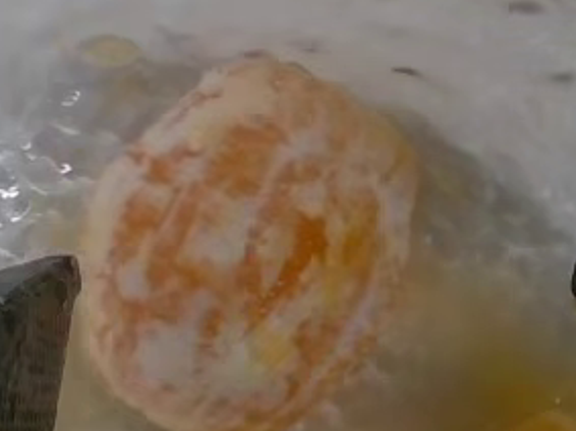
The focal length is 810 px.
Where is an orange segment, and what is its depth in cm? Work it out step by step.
Pixel: (245, 247)
Edge pixels: (139, 409), (348, 96)
Apparent size = √((348 − 139)² + (409 − 96)²) = 376 px
Physical size ≈ 5.0 cm
Distance = focal length × physical size ÷ apparent size = 810 × 5.0 ÷ 376 = 10.8 cm
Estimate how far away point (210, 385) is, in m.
0.10
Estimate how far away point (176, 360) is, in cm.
10.2
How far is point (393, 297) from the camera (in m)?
0.11
